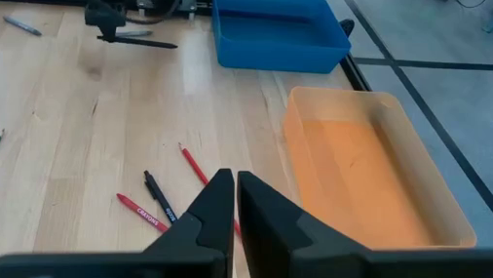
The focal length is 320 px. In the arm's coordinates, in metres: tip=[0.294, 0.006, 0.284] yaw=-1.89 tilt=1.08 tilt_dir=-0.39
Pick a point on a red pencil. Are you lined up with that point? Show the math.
Red pencil: pixel (128, 202)
Where the gripper would land if it went straight down: below the image
Error right in the image ≈ -0.082 m
Error up in the image ≈ 0.139 m
Image right, in the arm's axes = (cos(yaw), sin(yaw)) = (cos(-1.89), sin(-1.89)) = (-0.314, -0.949)
Image up, in the arm's axes = (-sin(yaw), cos(yaw)) = (0.949, -0.314)
Move = error right × image right + error up × image up = -0.082 × (-0.314, -0.949) + 0.139 × (0.949, -0.314) = (0.158, 0.034) m
Goal = tip + move = (0.294, 0.006) + (0.158, 0.034) = (0.452, 0.040) m
Distance to move = √(0.158² + 0.034²) = 0.162 m
Lined up (within 0.02 m)? 0.162 ≥ 0.02, so no
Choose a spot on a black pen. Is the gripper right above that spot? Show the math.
Black pen: pixel (149, 181)
Where the gripper would land if it went straight down: below the image
Error right in the image ≈ -0.058 m
Error up in the image ≈ 0.169 m
Image right, in the arm's axes = (cos(yaw), sin(yaw)) = (cos(-1.89), sin(-1.89)) = (-0.314, -0.949)
Image up, in the arm's axes = (-sin(yaw), cos(yaw)) = (0.949, -0.314)
Move = error right × image right + error up × image up = -0.058 × (-0.314, -0.949) + 0.169 × (0.949, -0.314) = (0.179, 0.002) m
Goal = tip + move = (0.294, 0.006) + (0.179, 0.002) = (0.473, 0.008) m
Distance to move = √(0.179² + 0.002²) = 0.179 m
Lined up (within 0.02 m)? 0.179 ≥ 0.02, so no
